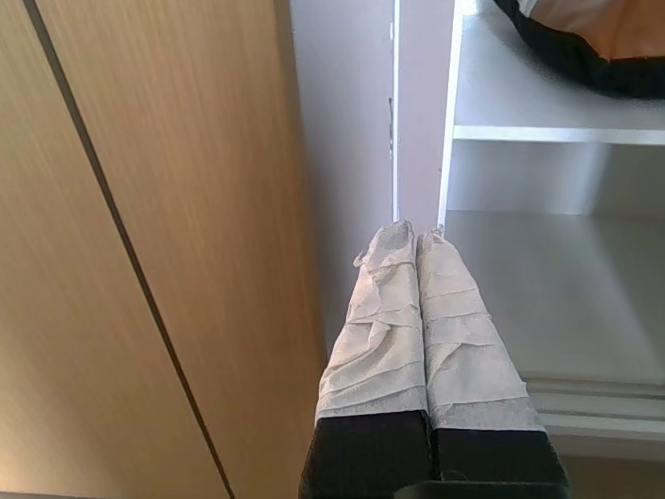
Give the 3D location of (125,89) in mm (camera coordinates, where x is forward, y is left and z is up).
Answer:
(378, 149, 114)

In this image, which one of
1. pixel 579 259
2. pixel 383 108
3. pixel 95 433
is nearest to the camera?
pixel 383 108

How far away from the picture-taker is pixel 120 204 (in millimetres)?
444

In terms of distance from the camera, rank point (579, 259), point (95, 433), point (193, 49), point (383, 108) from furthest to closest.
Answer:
point (579, 259), point (95, 433), point (383, 108), point (193, 49)

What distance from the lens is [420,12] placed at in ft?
1.444

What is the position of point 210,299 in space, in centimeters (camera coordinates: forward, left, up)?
(50.7, 11.9, -4.9)

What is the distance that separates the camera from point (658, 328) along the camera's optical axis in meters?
0.880

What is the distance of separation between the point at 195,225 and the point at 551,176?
867 mm

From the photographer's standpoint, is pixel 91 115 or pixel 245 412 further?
pixel 245 412

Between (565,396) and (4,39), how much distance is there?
0.848 m

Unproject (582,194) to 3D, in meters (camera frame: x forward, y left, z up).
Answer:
(1.087, -0.549, 0.120)

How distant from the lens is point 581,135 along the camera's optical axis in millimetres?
581

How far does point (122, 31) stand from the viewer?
352 millimetres

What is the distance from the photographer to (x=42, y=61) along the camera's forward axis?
37.2 cm

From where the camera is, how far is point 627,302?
3.048 feet

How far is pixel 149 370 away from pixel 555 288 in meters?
0.745

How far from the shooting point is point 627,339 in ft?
2.849

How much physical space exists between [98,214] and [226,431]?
1.147 ft

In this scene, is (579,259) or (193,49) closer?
(193,49)

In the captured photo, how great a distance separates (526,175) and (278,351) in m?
0.755

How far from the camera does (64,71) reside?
37.5 centimetres

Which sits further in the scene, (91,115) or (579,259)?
(579,259)

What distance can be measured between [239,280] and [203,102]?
0.174 meters
